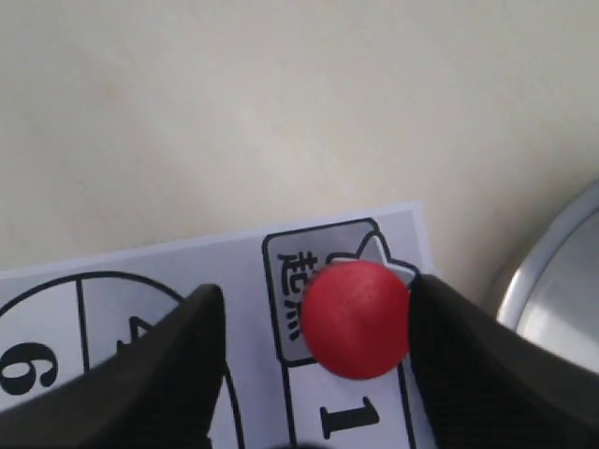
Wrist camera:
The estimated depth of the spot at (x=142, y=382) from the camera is 71 millimeters.
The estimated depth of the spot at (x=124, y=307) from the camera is 186 millimeters.
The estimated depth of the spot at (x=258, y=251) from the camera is 190 millimeters.
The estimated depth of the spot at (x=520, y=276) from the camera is 147 millimeters.
